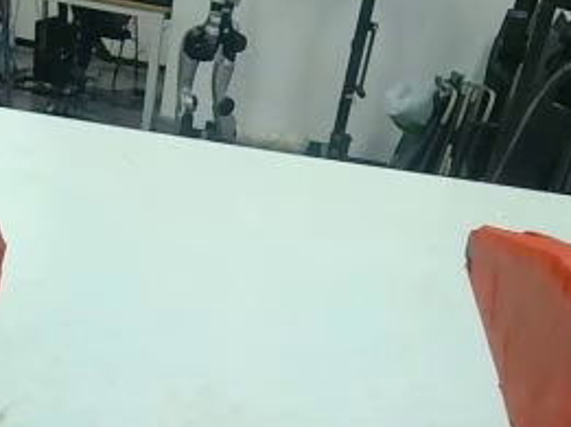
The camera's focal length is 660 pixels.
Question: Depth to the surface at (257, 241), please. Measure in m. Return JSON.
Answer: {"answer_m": 0.43}

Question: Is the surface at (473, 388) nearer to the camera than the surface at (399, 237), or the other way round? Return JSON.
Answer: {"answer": "surface at (473, 388)"}

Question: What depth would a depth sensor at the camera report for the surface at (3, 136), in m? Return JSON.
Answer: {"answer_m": 0.59}

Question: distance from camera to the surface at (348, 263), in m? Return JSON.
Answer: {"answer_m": 0.42}

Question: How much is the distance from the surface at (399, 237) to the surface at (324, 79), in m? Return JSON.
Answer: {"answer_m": 3.20}

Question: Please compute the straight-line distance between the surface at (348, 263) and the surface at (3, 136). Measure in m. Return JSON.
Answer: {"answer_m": 0.35}

